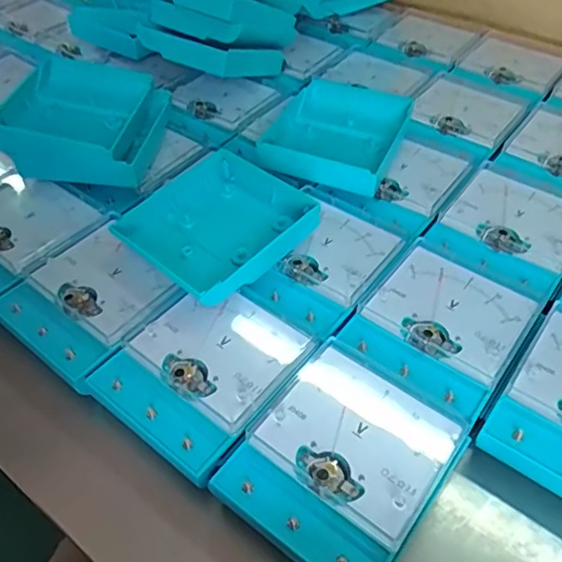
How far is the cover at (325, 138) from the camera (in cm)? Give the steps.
Opposite edges: (276, 118), (396, 150)
Actual size ≈ 11.1 cm
Size in the image = √((396 − 276)² + (150 − 118)²) = 124 px
Focal length ≈ 560 px
Distance from the camera = focal length × actual size / size in the image = 560 × 11.1 / 124 = 50.1 cm
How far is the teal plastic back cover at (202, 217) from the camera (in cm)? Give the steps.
Opposite edges: (110, 229), (319, 206)
Actual size ≈ 15.7 cm
Size in the image = √((319 − 110)² + (229 − 206)²) = 210 px
Distance from the camera = focal length × actual size / size in the image = 560 × 15.7 / 210 = 41.9 cm
